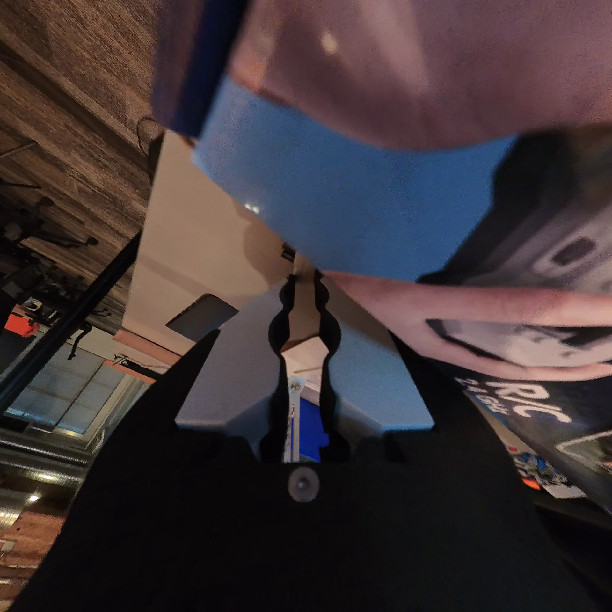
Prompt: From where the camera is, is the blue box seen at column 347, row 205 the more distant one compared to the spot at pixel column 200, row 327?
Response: Nope

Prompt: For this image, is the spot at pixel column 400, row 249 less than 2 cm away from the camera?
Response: Nope

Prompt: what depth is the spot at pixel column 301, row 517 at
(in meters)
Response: It's roughly 0.045 m from the lens.

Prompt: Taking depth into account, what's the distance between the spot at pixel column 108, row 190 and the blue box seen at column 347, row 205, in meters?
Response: About 1.940 m apart.

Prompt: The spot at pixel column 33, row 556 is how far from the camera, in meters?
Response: Around 3.420 m.

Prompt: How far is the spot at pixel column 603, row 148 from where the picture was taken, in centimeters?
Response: The depth is 2.4 cm.

